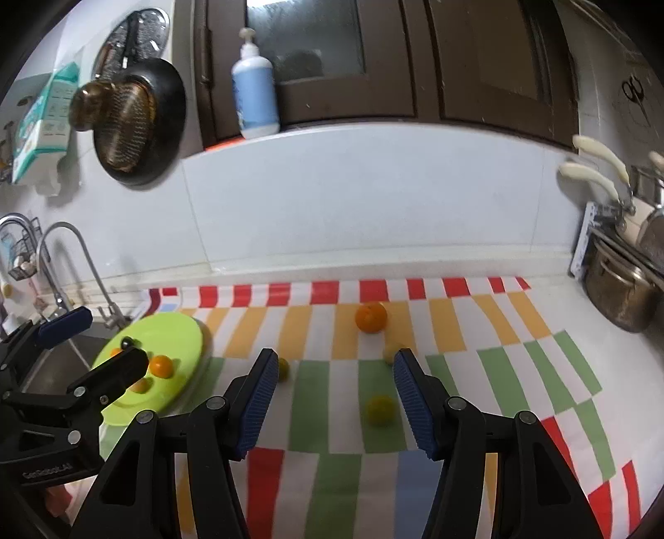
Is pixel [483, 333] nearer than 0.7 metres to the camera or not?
Yes.

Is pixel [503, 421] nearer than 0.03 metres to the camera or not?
No.

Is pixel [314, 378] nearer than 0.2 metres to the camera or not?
No.

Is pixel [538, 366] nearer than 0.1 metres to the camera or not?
No.

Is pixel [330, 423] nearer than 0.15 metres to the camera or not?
No.

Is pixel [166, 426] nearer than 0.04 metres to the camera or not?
No.

